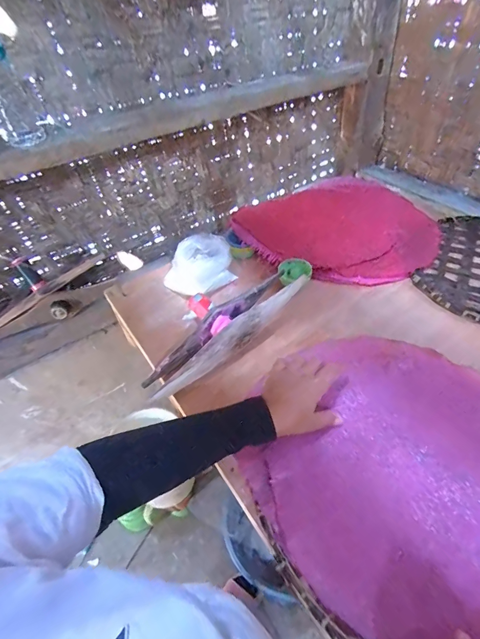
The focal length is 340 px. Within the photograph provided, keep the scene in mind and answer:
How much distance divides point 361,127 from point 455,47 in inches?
10.79

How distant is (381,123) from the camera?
100.3 centimetres

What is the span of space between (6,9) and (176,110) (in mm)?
333

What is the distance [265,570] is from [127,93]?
1.360 meters

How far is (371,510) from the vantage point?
1.279 ft

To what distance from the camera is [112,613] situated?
0.234 m

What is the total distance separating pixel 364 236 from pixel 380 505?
20.19 inches

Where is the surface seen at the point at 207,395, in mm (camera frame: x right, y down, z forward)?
(-50, 118, 527)

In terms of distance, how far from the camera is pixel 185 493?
1.048m

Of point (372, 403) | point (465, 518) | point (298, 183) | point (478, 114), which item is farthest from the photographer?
point (298, 183)

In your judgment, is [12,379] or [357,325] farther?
[12,379]

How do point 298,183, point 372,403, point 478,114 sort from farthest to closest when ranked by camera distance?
1. point 298,183
2. point 478,114
3. point 372,403

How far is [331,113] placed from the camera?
1004mm

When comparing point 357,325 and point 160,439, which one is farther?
point 357,325

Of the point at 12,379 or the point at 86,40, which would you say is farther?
the point at 12,379

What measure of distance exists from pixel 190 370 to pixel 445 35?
3.178 feet

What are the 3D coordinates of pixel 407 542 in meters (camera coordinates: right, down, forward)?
(0.179, 0.238, 0.365)

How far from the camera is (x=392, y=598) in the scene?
1.100 feet

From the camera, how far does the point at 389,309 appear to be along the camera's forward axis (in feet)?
1.973

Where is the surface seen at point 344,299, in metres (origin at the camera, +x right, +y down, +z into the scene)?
(0.191, -0.036, 0.624)

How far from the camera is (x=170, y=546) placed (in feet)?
3.790

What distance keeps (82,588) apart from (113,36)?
853 millimetres

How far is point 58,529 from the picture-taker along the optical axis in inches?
10.80
